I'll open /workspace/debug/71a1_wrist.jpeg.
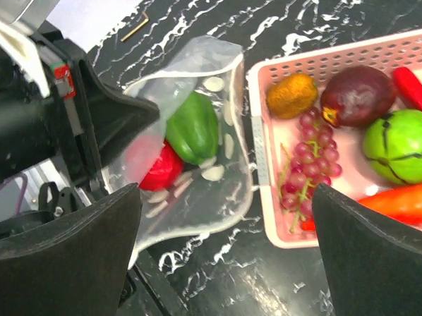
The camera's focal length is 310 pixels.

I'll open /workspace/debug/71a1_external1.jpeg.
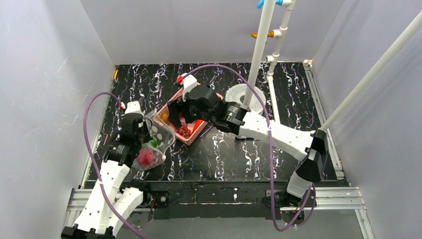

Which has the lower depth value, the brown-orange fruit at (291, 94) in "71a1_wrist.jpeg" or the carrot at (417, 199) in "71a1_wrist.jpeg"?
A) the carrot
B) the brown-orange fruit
A) the carrot
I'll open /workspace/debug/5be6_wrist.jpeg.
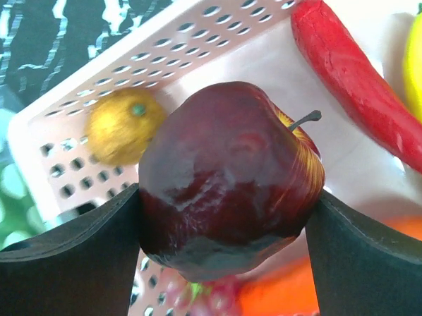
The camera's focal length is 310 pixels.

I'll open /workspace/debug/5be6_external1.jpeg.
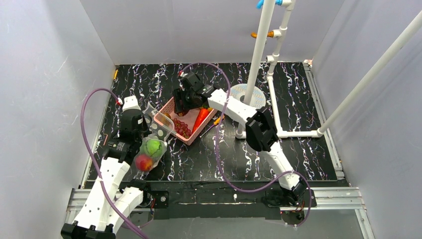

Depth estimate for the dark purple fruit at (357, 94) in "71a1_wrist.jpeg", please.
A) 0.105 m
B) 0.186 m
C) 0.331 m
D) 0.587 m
C) 0.331 m
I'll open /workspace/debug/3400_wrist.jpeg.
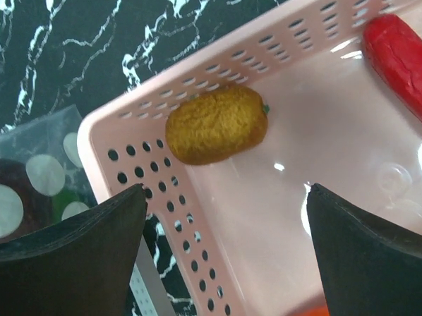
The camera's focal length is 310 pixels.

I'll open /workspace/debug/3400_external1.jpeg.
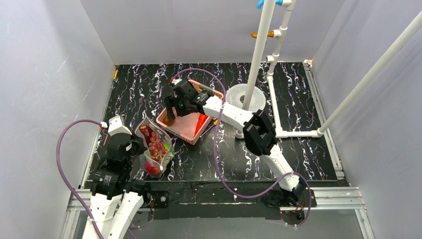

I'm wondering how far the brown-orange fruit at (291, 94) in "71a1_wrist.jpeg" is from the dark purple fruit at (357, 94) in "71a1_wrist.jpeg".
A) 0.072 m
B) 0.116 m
A) 0.072 m
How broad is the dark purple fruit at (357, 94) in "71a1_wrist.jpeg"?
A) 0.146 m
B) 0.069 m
B) 0.069 m
